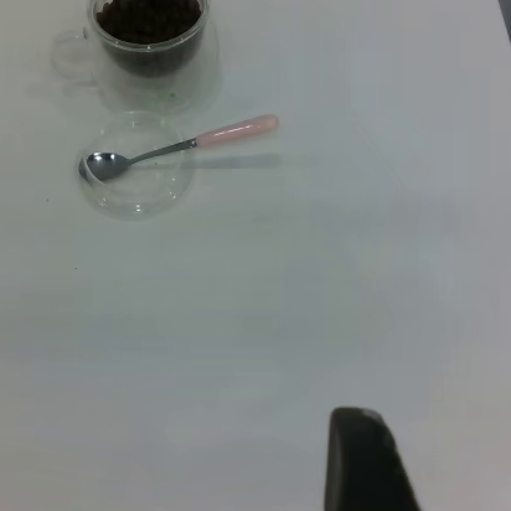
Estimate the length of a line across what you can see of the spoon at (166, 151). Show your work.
True size: about 15.1 cm
Endpoints: (80, 171), (277, 127)
Size in pixels = sqrt((277 - 80)^2 + (171 - 127)^2) = 202 px
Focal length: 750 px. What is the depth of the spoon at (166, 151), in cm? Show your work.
Distance from the camera = focal length * true size / size in pixels = 750 * 15.1 / 202 = 56.1 cm
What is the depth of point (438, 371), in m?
0.482
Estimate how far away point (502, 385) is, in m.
0.476
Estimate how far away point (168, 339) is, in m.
0.499
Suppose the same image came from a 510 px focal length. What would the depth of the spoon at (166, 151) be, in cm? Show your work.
Distance from the camera = focal length * true size / size in pixels = 510 * 15.1 / 202 = 38.1 cm
